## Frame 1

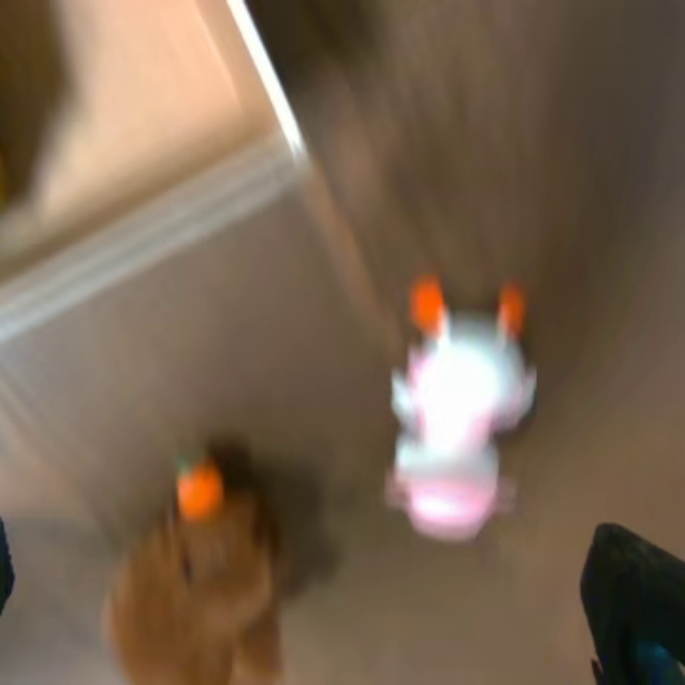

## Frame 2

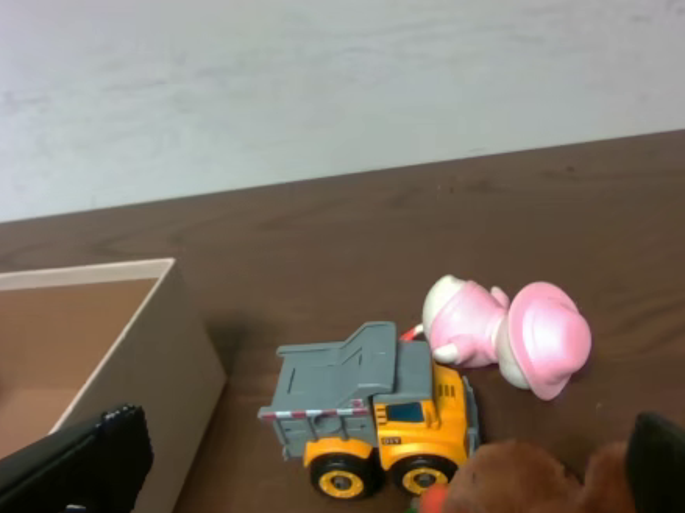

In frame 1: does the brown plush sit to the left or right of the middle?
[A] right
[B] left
B
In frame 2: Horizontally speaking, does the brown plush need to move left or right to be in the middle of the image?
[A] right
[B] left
B
